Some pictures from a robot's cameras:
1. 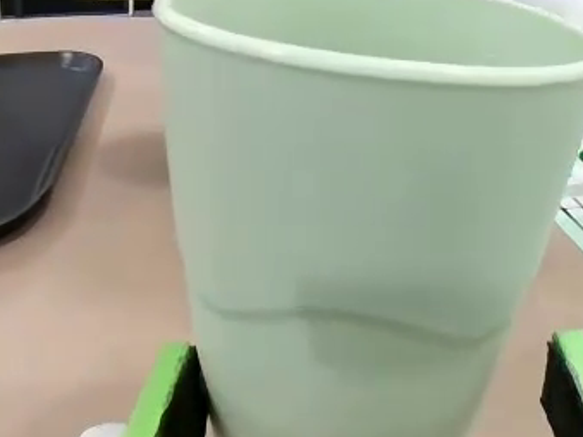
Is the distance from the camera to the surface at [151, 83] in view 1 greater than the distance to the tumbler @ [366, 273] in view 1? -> yes
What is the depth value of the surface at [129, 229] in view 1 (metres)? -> 0.337
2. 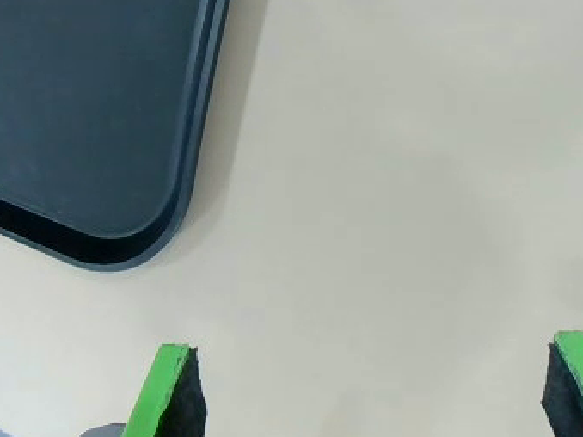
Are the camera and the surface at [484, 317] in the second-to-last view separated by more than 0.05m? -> yes
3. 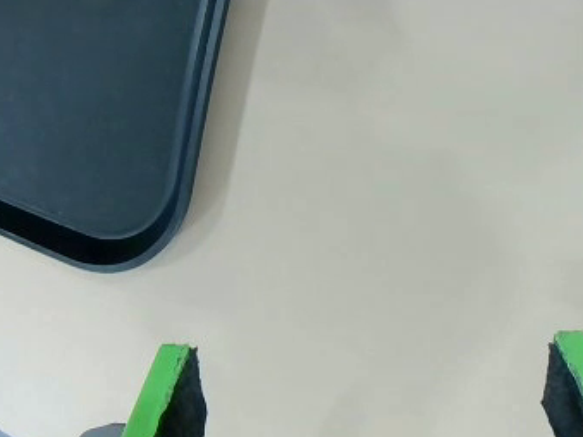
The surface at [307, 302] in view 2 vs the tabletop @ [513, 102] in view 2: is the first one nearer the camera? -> no
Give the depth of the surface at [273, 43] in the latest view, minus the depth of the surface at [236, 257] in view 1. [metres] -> 0.173
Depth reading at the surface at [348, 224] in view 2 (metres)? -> 0.282
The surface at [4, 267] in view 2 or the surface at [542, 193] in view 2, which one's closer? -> surface at [542, 193] in view 2
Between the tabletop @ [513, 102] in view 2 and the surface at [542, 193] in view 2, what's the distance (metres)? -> 0.042
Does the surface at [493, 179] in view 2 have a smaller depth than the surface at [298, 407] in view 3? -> yes
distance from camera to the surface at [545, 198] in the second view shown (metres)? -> 0.253
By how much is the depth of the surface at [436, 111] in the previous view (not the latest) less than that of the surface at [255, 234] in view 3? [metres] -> 0.040
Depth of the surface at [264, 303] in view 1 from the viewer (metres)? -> 0.097
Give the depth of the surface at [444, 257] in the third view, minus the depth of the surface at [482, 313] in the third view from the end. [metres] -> 0.176
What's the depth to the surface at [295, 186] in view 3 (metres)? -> 0.284
